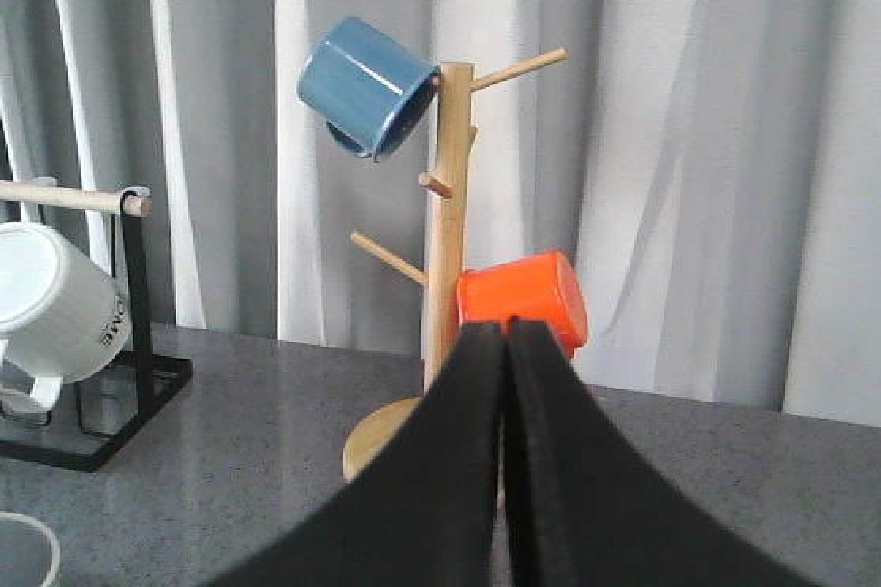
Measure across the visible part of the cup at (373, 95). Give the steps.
True size ≈ 7.7 cm
Edges: (312, 55), (414, 123)
Size in the image = √((414 - 312)² + (123 - 55)²) = 123 px
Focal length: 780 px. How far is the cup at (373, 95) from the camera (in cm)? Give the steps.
Distance = focal length · true size / size in the image = 780 · 7.7 / 123 = 48.8 cm
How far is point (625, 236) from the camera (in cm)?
62.7
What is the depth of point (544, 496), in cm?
6.9
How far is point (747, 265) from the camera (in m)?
0.643
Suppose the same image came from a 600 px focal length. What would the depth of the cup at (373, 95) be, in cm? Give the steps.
Distance = focal length · true size / size in the image = 600 · 7.7 / 123 = 37.6 cm
